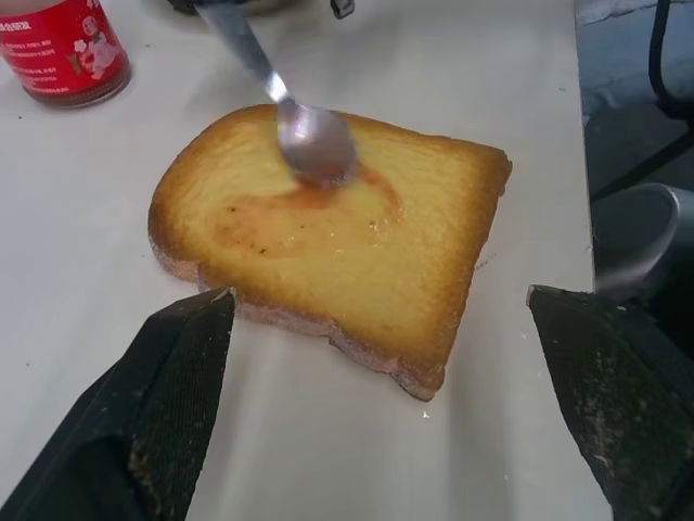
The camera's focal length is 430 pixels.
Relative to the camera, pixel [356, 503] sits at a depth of 12.6 cm.
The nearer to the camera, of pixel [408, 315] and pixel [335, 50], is pixel [408, 315].
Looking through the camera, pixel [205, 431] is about 8.2 cm away.
